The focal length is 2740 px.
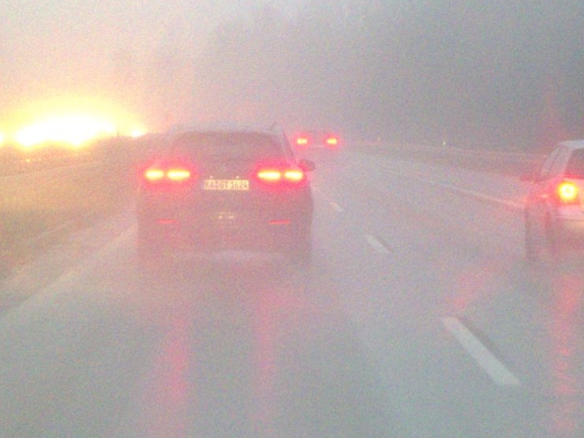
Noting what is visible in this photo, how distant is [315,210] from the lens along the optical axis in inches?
1085

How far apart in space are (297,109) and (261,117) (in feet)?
1.19

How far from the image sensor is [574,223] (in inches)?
1165

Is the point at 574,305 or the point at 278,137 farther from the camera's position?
the point at 574,305

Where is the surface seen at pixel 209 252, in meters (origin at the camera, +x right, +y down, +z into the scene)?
(-0.82, 0.33, 27.49)

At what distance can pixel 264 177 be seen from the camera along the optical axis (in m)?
27.5

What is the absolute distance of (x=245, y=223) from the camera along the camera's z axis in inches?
1082

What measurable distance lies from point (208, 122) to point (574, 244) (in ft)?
15.1

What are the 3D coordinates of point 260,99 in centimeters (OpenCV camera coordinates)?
(-32, -119, 2744)

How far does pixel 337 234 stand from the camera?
27.5 m

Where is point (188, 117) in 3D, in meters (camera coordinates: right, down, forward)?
(-1.04, -1.01, 27.43)

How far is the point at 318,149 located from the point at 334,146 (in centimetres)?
18

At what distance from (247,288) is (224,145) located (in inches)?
56.6

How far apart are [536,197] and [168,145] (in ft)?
14.9

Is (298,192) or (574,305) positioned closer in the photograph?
(298,192)

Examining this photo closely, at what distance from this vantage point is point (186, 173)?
27.4 meters

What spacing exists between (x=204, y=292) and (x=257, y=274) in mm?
590

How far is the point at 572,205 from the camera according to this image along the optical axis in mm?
29656

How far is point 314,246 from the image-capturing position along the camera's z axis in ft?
90.1

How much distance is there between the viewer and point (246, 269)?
27448 millimetres
